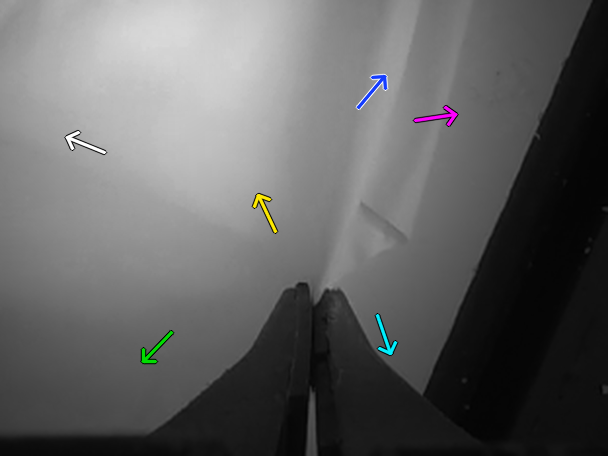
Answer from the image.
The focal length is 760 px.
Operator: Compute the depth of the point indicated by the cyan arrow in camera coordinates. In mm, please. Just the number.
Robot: 222
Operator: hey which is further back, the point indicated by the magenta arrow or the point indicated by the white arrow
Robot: point indicated by the magenta arrow
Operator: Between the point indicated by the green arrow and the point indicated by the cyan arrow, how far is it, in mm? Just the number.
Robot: 73
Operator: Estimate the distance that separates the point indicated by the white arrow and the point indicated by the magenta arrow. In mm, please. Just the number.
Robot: 104
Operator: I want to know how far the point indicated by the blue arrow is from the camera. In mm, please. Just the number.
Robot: 199
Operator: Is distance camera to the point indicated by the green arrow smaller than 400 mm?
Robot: Yes
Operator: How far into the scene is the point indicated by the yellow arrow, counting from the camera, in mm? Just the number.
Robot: 191
